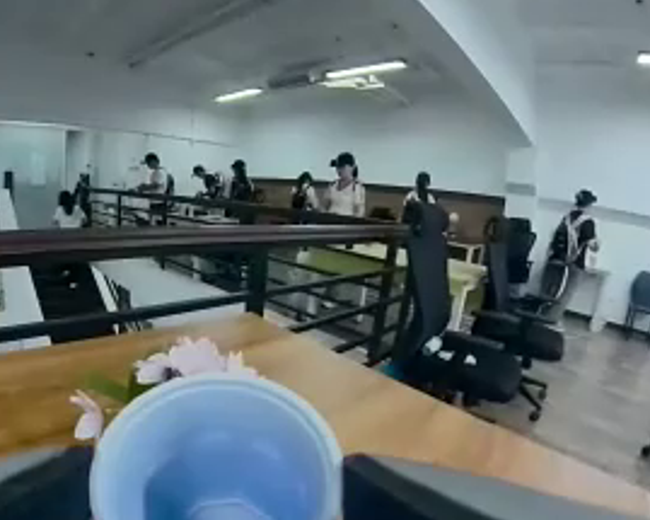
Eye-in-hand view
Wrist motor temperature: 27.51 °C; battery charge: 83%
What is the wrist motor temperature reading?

27.51 °C

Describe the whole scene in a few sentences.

A pale blue cup is held close to the camera above a wooden surface, with pink flowers just behind it. Beyond a dark metal railing, several people wearing caps stand around tables in a large white-walled room. Black office chairs are on the right, and strip lights hang from the ceiling.

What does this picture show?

It shows a light blue cup near pink flowers on a wooden surface, with a railing, office chairs and several people in the room behind.

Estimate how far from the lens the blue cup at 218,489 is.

I'd estimate 0.10 metres.

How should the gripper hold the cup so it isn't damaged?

Gently, by its sides, without squeezing hard.

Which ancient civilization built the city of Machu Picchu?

Machu Picchu was built by the Inca civilization.

